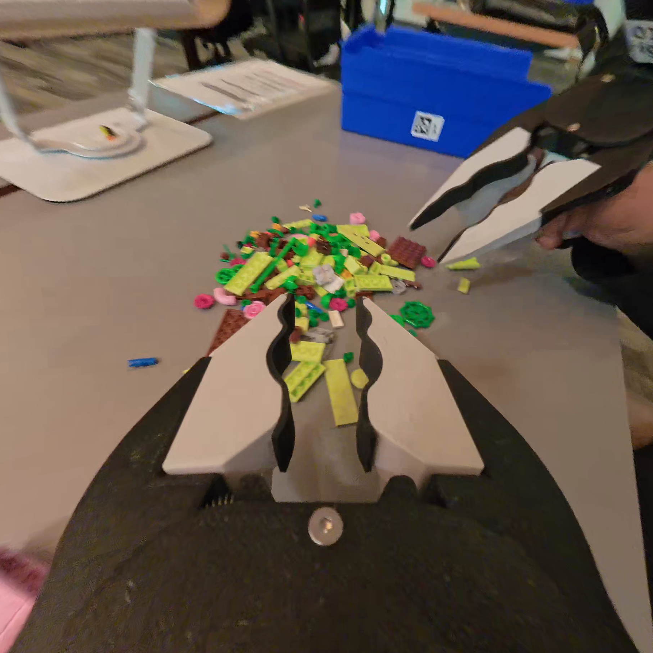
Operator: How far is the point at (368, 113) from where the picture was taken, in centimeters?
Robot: 44.8 cm
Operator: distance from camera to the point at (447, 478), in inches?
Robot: 2.4 in
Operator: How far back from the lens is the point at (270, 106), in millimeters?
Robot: 511 mm
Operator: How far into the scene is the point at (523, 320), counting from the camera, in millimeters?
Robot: 259 mm
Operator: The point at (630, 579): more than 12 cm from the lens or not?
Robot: Yep
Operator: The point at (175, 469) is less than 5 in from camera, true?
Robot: Yep
